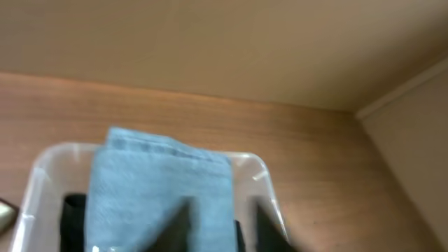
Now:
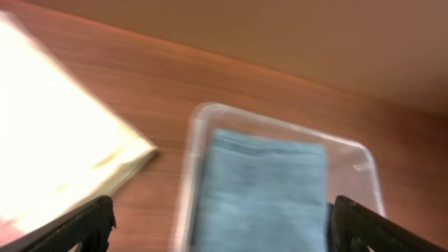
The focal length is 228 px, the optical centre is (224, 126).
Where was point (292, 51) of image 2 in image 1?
[186, 71]
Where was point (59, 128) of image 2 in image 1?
out of view
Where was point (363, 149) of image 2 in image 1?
[256, 158]
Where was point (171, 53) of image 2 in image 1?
[45, 89]
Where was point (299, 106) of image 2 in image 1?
[207, 123]
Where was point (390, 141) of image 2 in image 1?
[300, 141]
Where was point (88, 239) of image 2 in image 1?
on the gripper
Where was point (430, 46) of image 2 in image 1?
[307, 52]
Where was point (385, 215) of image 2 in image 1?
[304, 214]
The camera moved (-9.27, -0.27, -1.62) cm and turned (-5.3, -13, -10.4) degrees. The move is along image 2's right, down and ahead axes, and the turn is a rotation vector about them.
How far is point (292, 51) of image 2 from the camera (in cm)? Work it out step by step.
Match in image 1: (186, 71)
Lens distortion: small
With the camera's turn undone = (186, 71) rotated by (5.3, 13, 10.4) degrees = (250, 47)
Disparity in x = 250 − 292 = -42 px
Pixels from centre = 250 − 224 = 26 px
Depth = (focal length × move right − pixels from centre × move ahead) ÷ disparity = (228 × (-9.27) − 26 × (-1.62)) ÷ (-42) = (-2113.56 − (-42.12)) ÷ (-42) = -2071.44 ÷ (-42) = 49.3 cm
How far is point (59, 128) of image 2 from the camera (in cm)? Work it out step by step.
Match in image 1: out of view, so can't triangulate
Estimated depth ≈ 30.0 cm
